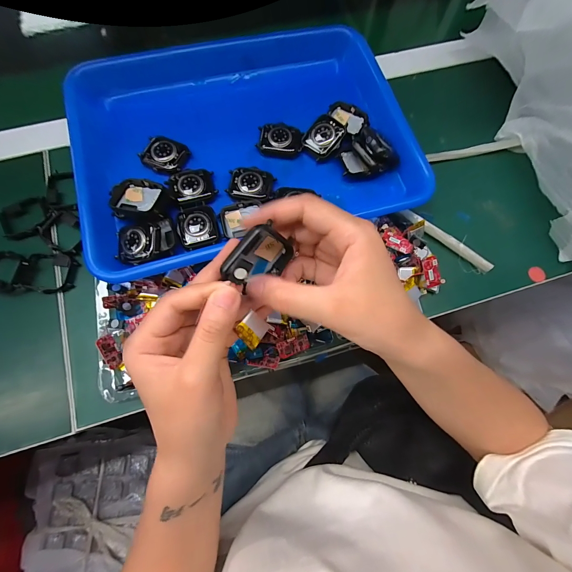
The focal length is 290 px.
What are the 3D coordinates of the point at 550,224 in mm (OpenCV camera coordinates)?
(274, -64, 304)

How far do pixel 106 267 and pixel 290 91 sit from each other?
29.1 cm

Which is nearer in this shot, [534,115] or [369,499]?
[369,499]

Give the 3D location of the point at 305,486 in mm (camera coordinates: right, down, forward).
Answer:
(20, 199, 290)

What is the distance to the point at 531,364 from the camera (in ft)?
2.01

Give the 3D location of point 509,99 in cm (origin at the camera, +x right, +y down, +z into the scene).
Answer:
(25.4, -21.2, 33.3)

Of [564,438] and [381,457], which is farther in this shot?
[381,457]

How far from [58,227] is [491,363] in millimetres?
803

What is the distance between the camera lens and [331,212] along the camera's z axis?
0.574ft

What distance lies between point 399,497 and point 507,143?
1.228ft

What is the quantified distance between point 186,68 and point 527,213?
15.96 inches

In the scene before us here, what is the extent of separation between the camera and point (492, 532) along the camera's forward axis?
216mm

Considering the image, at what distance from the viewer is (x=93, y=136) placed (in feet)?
0.93

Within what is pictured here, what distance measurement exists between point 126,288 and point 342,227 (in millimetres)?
211

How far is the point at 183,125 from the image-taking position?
0.33 metres

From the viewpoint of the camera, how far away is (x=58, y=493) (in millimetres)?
703

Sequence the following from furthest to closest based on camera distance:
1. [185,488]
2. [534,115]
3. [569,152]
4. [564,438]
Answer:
[534,115], [569,152], [564,438], [185,488]

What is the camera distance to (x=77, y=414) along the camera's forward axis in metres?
0.26

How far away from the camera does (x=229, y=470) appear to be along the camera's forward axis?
35.0cm

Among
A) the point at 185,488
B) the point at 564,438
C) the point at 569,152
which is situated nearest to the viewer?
the point at 185,488

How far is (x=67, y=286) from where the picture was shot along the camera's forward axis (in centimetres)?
27.7

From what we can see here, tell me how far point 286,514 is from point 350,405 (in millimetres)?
133
